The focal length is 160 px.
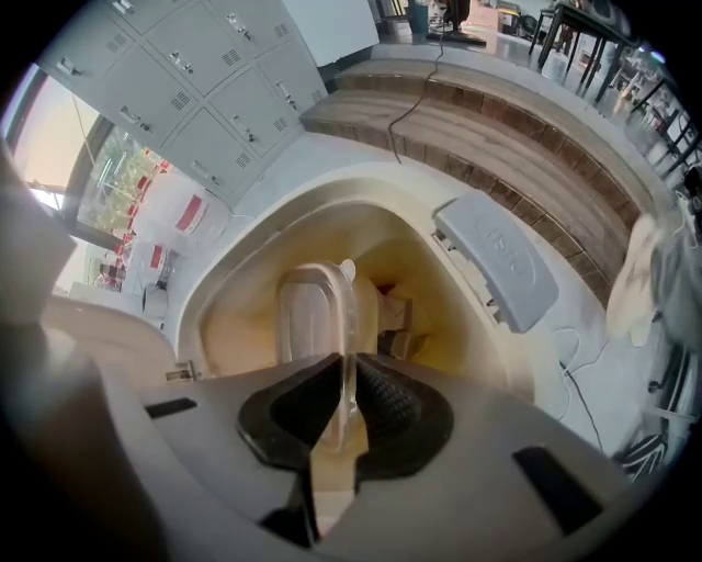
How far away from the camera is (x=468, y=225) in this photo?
63 millimetres

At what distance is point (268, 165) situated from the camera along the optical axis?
0.819 m

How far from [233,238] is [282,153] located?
58.1 centimetres

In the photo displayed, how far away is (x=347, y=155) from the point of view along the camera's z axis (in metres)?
0.650

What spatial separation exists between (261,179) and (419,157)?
0.830 meters

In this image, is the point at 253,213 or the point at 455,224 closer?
the point at 455,224

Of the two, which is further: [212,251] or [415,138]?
[212,251]

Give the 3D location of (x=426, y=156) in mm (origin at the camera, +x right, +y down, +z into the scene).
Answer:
(266, -413, 483)

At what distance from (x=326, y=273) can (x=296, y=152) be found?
3.231 feet

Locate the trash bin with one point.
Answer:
(258, 231)

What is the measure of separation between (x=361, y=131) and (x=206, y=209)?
0.845m

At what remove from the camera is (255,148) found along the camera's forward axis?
702 mm

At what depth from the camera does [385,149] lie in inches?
23.23

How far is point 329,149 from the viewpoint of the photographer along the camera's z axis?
69.7 centimetres

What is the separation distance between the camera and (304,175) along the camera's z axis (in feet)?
2.291

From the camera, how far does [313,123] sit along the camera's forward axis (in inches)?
27.87

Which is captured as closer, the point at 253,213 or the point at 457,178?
the point at 457,178

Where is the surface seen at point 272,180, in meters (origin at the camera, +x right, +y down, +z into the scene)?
(-0.416, -0.498, 0.772)
